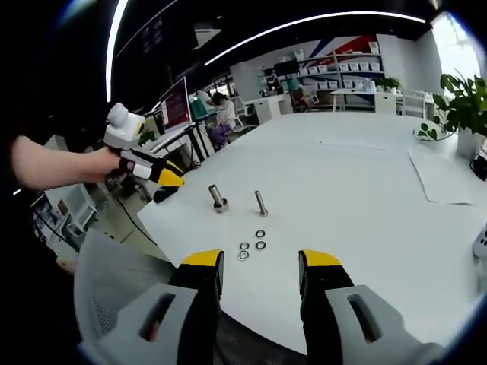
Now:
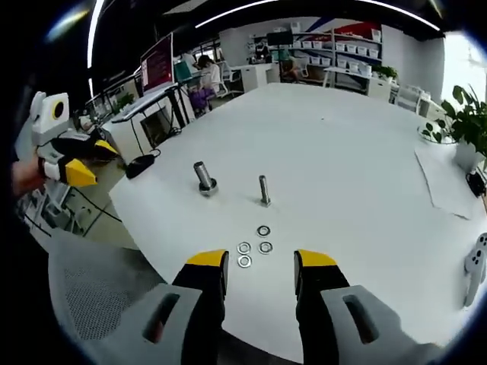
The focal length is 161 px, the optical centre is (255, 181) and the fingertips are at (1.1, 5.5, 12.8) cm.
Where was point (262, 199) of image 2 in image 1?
[261, 211]
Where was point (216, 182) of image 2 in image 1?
[226, 200]
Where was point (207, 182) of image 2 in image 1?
[219, 200]
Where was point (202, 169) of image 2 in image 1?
[214, 190]
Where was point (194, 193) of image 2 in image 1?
[209, 211]
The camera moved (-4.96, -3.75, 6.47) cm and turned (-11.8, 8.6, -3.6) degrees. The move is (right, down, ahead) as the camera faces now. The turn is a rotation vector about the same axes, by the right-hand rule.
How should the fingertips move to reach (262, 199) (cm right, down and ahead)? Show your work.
In image 1: (261, 211)
Lens distortion: small
Without the rotation = (261, 211) rotated by (11.8, -8.6, 3.6) degrees = (236, 177)
Disparity in x = 236 - 262 = -26 px
Pixels from centre = 236 - 255 = -19 px
Depth = (focal length · move right - pixels from centre · move ahead) / disparity = (161 · (-4.96) - (-19) · 6.47) / (-26) = (-798.56 - (-122.93)) / (-26) = -675.63 / (-26) = 26.0 cm
Right of the camera = (x - centre x) · depth / focal length = (262 - 255) · 26.0 / 161 = 1.1 cm
Down from the camera = (y - centre y) · depth / focal length = (199 - 181) · 26.0 / 161 = 2.9 cm
Offset = (right, down, depth) - fingertips = (1.1, 2.9, 26.0) - (1.1, 5.5, 12.8) = (0.0, -2.6, 13.2) cm
Between the fingers? no
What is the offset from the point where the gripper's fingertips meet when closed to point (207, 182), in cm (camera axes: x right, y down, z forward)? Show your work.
In image 1: (219, 200)
Lens distortion: small
Without the rotation = (219, 200) rotated by (11.8, -8.6, 3.6) degrees = (192, 164)
Disparity in y = 164 - 182 = -18 px
Pixels from centre = 164 - 181 = -17 px
Depth = (focal length · move down - pixels from centre · move ahead) / disparity = (161 · (-3.75) - (-17) · 6.47) / (-18) = (-603.75 - (-109.99)) / (-18) = -493.76 / (-18) = 27.4 cm
Right of the camera ≈ -8.5 cm
Down from the camera ≈ 0.1 cm
Offset = (right, down, depth) - fingertips = (-8.5, 0.1, 27.4) - (1.1, 5.5, 12.8) = (-9.6, -5.4, 14.6) cm
Between the fingers? no
